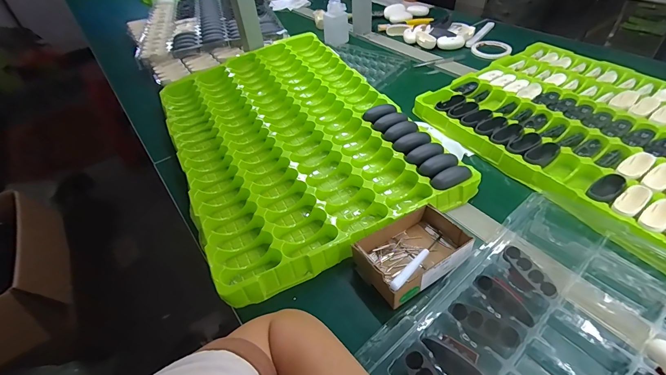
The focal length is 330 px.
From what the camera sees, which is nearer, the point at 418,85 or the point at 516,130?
the point at 516,130

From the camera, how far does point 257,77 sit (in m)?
0.724

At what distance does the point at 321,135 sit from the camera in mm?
556

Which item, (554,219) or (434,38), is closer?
(554,219)

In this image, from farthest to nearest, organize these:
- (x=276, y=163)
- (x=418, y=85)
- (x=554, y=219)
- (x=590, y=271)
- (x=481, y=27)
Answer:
(x=481, y=27) → (x=418, y=85) → (x=276, y=163) → (x=554, y=219) → (x=590, y=271)

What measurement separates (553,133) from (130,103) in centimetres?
97.0

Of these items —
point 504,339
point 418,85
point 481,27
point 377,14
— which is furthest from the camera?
point 377,14

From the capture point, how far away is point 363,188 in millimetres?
468

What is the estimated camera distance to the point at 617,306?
334 mm

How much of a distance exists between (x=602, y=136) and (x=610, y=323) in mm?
327

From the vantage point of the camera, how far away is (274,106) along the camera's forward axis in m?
0.650

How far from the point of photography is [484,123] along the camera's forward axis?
569mm

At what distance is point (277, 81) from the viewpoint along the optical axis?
67.1 cm

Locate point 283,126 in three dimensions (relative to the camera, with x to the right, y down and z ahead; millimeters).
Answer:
(-91, -112, 600)

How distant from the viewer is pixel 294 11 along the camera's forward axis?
1.204m

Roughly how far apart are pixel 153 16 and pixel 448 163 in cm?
112.9

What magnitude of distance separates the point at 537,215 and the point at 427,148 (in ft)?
0.573

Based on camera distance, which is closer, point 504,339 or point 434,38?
point 504,339

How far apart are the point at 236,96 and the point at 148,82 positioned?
1.130ft

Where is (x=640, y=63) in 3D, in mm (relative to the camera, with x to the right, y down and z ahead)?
(1608, -645, 1707)

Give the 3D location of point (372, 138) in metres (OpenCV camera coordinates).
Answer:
(0.066, -0.082, 0.551)

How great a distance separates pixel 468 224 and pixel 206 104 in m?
0.520

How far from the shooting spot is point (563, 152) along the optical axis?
0.505 m
